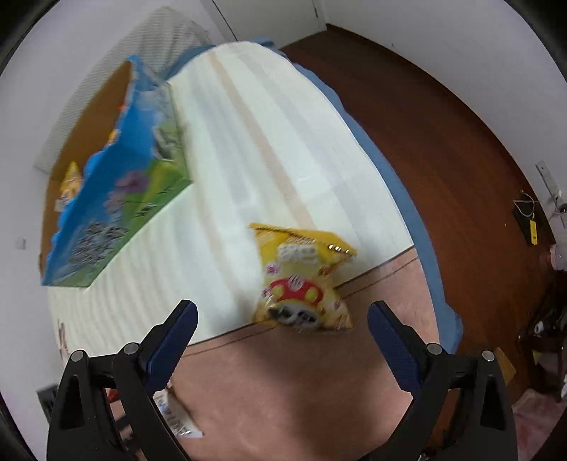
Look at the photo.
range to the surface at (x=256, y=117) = 239 mm
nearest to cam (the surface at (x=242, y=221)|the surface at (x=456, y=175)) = the surface at (x=242, y=221)
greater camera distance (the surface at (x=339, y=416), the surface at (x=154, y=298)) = the surface at (x=154, y=298)
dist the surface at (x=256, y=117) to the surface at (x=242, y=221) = 140 mm
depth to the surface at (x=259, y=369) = 210 mm
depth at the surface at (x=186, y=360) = 234 mm
